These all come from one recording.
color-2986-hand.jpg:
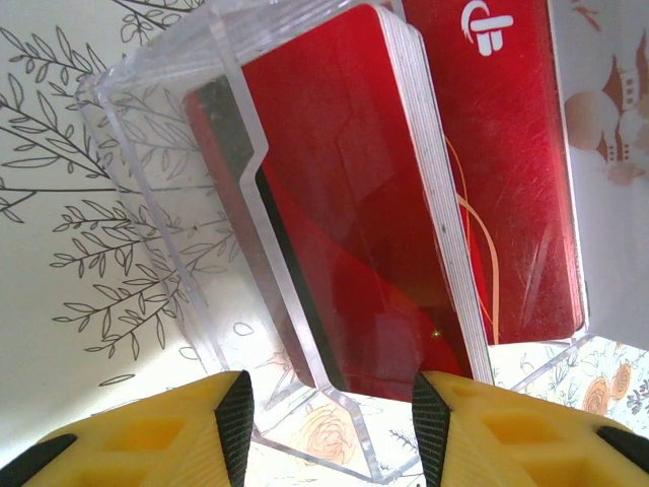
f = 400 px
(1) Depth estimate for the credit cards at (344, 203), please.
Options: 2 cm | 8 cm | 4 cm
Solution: 8 cm
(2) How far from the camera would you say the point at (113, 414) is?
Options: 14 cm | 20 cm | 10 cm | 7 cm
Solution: 7 cm
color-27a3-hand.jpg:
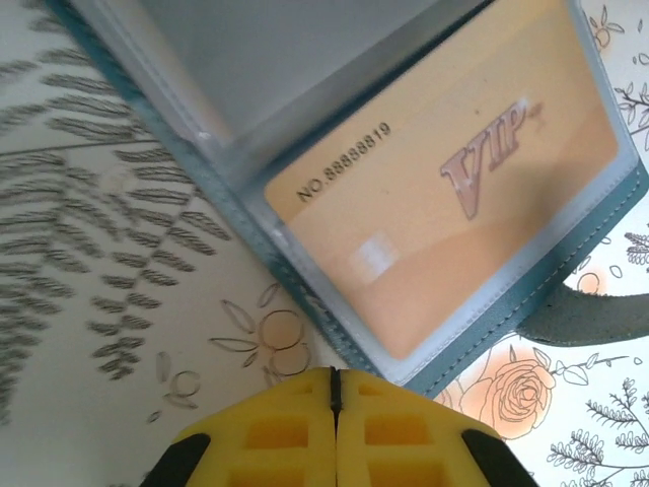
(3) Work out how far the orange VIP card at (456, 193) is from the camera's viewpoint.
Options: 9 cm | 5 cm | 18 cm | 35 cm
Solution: 9 cm
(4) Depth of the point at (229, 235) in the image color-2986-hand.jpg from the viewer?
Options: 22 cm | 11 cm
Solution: 11 cm
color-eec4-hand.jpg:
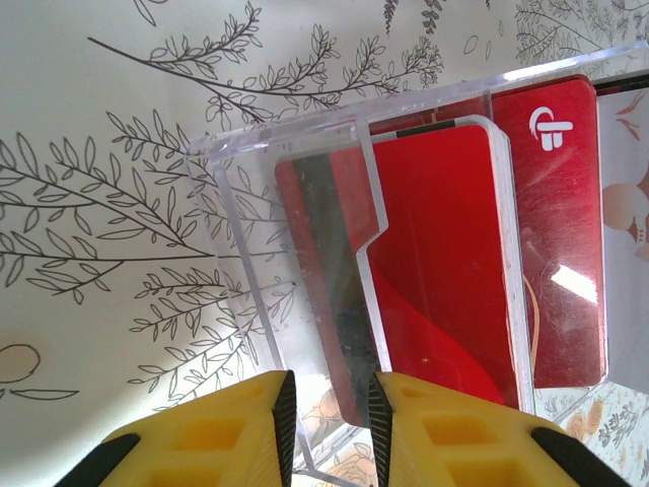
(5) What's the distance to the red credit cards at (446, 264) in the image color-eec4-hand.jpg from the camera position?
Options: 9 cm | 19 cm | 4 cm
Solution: 9 cm
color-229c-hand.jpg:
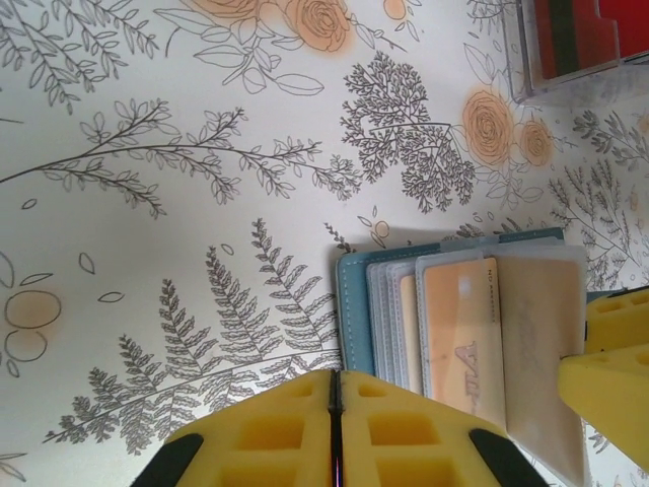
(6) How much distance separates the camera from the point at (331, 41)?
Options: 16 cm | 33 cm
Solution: 16 cm
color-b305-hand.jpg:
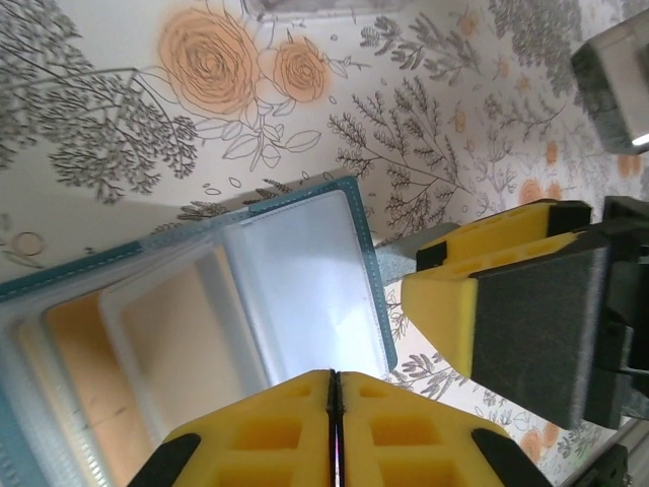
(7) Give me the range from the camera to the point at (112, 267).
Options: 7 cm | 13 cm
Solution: 13 cm
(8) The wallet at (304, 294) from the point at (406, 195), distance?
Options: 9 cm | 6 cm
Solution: 9 cm
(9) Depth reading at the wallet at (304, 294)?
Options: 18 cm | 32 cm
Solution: 18 cm
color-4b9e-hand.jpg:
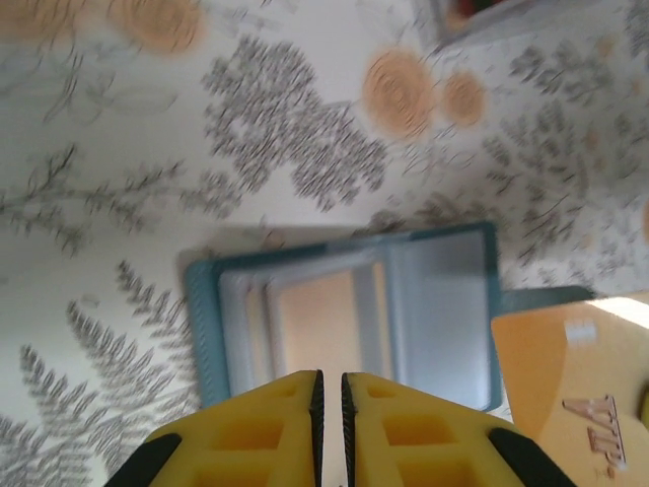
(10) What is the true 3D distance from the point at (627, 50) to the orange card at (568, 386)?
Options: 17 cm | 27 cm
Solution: 27 cm
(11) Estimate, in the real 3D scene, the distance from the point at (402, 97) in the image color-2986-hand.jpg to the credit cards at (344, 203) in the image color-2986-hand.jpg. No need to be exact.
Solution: 2 cm
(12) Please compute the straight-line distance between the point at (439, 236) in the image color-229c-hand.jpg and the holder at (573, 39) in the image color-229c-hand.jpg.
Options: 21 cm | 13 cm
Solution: 13 cm
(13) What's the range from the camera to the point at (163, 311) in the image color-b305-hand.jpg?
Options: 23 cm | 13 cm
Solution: 13 cm
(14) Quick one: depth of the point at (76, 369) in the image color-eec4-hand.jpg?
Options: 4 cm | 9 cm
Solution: 9 cm
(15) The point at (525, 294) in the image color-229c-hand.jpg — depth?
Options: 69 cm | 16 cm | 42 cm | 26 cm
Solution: 16 cm
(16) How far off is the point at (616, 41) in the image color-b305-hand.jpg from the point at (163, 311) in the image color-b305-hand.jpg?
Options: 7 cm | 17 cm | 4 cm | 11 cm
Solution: 17 cm
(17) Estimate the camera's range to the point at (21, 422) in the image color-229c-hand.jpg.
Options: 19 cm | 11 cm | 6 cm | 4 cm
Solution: 11 cm
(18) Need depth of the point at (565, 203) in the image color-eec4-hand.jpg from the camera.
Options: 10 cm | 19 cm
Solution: 10 cm
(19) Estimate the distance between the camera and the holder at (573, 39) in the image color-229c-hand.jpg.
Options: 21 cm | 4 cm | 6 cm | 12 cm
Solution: 21 cm
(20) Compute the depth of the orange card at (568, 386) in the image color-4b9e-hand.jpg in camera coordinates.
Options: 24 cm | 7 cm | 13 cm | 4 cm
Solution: 13 cm
